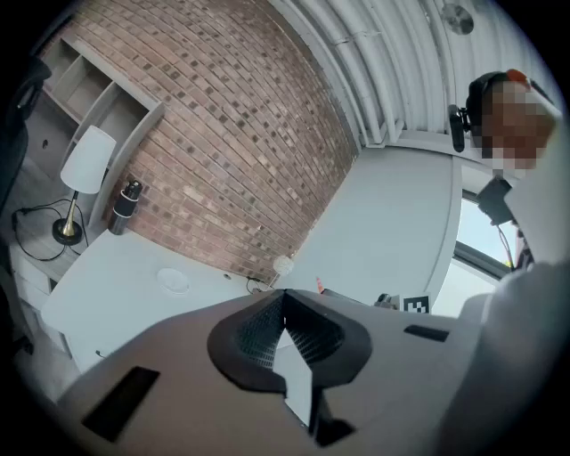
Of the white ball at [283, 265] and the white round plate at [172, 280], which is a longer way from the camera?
The white ball
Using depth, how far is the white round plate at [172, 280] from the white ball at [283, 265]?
22.9 in
